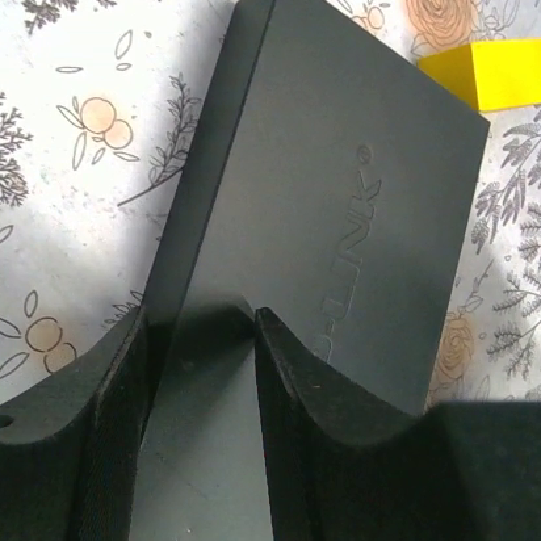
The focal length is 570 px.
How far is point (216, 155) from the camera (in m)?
0.15
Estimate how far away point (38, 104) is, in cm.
14.7
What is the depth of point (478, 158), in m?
0.19
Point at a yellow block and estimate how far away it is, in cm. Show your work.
Location: (497, 72)
Opposite edges: (482, 42), (490, 110)
Size in the image = √((490 − 482)² + (110 − 42)²) = 68 px
Actual size ≈ 2.4 cm
Distance from the camera = focal length × actual size / size in the image = 570 × 2.4 / 68 = 20.1 cm
